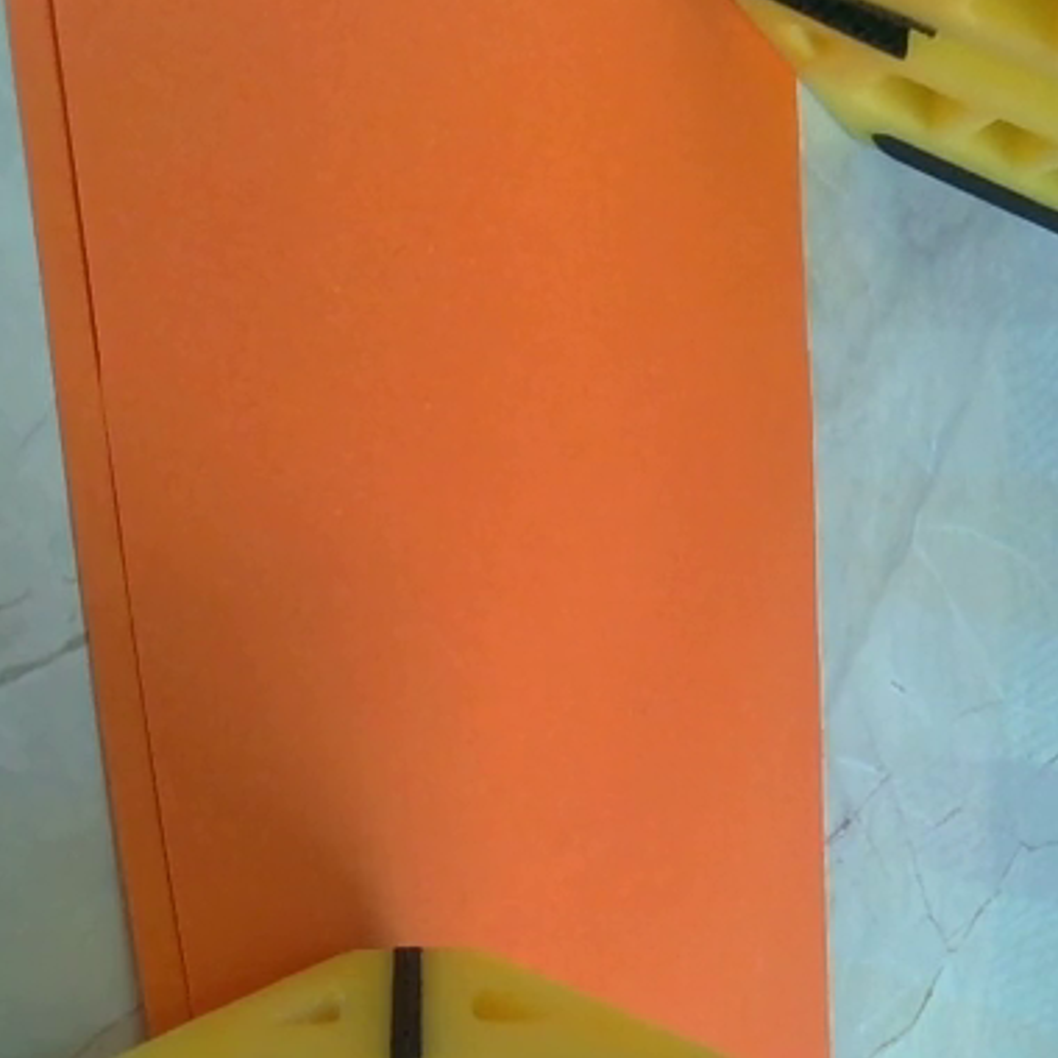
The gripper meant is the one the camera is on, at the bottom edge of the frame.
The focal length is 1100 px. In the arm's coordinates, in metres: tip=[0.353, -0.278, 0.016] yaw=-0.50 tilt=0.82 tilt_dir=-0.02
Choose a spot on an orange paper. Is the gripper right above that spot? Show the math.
Orange paper: at (421, 254)
Where the gripper would land: (378, 999)
Offset right in the image ≈ 0.003 m
Offset up in the image ≈ 0.063 m
Image right, in the arm's axes = (cos(yaw), sin(yaw)) = (cos(-0.50), sin(-0.50)) = (0.878, -0.479)
Image up, in the arm's axes = (-sin(yaw), cos(yaw)) = (0.479, 0.878)
Move = offset right · image right + offset up · image up = 0.003 · (0.878, -0.479) + 0.063 · (0.479, 0.878) = (0.033, 0.054) m
Goal = tip + move = (0.353, -0.278) + (0.033, 0.054) = (0.386, -0.224) m
Distance to move = √(0.033² + 0.054²) = 0.063 m
Lined up (within 0.02 m)? 0.063 ≥ 0.02, so no
